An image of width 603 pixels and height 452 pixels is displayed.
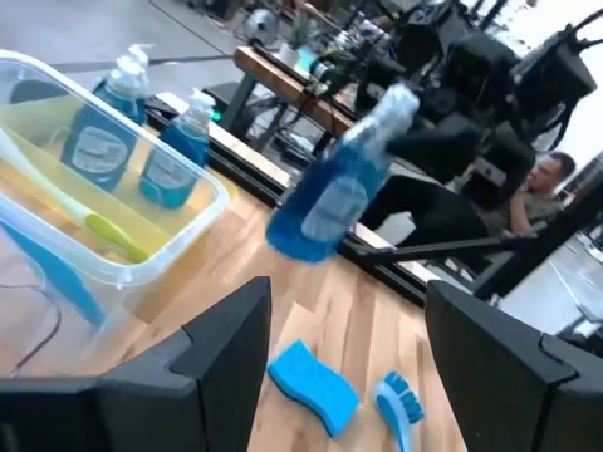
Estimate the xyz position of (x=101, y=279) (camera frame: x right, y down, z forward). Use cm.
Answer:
(-12.7, 3.4, 26.3)

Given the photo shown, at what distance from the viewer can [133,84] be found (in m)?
0.482

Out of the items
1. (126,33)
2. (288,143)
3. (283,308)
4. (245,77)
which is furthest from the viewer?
(126,33)

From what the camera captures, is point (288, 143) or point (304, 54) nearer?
point (304, 54)

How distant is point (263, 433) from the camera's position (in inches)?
15.83

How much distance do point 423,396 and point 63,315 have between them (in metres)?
0.474

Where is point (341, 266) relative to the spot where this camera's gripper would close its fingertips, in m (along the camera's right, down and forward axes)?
(0.058, 0.054, 0.632)

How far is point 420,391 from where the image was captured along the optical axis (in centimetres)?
58.3

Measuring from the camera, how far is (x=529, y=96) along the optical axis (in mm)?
376

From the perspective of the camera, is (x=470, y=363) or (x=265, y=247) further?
(x=265, y=247)

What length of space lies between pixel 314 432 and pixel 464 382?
399 millimetres

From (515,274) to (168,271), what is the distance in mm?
582

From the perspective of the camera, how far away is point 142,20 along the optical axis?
417.3 cm

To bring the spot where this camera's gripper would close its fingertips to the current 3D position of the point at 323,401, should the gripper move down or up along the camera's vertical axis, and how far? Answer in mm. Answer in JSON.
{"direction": "down", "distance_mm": 176}

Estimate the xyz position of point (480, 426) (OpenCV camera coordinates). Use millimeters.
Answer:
(35, 39, 77)

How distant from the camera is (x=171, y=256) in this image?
0.305m

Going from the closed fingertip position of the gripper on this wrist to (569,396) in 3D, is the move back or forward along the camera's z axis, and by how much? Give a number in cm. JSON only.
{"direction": "back", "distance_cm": 5.5}

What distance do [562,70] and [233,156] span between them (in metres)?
0.583

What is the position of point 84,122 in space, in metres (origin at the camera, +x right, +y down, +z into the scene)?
(-0.221, -0.106, 0.424)

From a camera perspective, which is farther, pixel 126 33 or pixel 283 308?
pixel 126 33

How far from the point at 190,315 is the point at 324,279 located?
0.267 m

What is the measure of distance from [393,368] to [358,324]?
0.083m

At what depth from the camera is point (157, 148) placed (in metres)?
0.414

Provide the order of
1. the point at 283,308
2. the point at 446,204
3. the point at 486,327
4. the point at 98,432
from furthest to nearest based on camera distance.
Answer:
the point at 446,204
the point at 283,308
the point at 486,327
the point at 98,432

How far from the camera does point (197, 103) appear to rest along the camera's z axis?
1.734 ft

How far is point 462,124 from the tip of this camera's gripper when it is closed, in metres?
0.280

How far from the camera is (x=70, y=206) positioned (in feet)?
1.298
